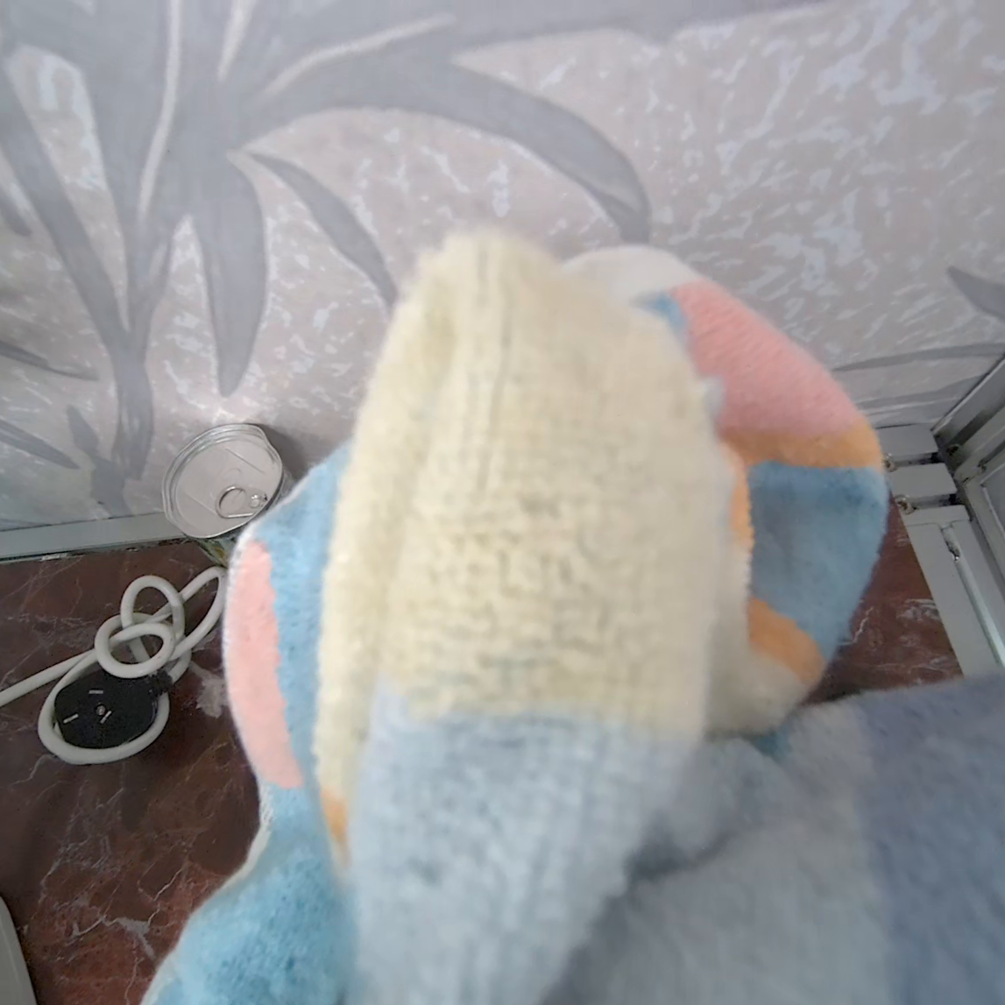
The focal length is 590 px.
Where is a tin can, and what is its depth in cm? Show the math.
Position in the image: (228, 479)
Edge pixels: (181, 530), (265, 434)
Size in the image = √((265 - 181)² + (530 - 434)²) = 128 px
Physical size ≈ 7.4 cm
Depth = focal length × physical size / size in the image = 590 × 7.4 / 128 = 34.1 cm
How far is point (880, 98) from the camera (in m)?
0.233
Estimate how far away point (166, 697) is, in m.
0.369
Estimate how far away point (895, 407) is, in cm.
40.0
